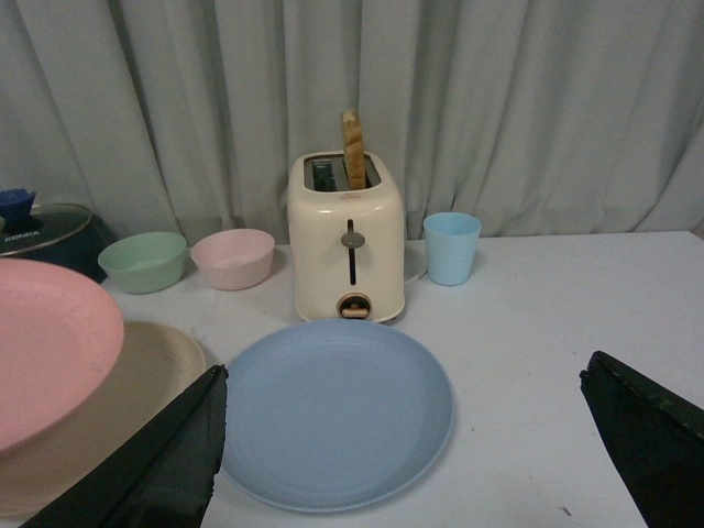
What depth does the camera see the pink plate at <50, 342> at? Answer in a sentence.
=> The range from the camera to the pink plate at <50, 342> is 394 mm.
Camera-to-blue plate at <336, 408> range? Answer in a sentence.
=> From the viewpoint of this photo, the blue plate at <336, 408> is 425 mm away.
what depth is the spot at <327, 380> at
Answer in a sentence.
=> Along the camera's viewing axis, the spot at <327, 380> is 457 mm out.
Is the beige plate at <144, 380> nearer than 700 mm to the camera or not? Return a boolean.
=> True
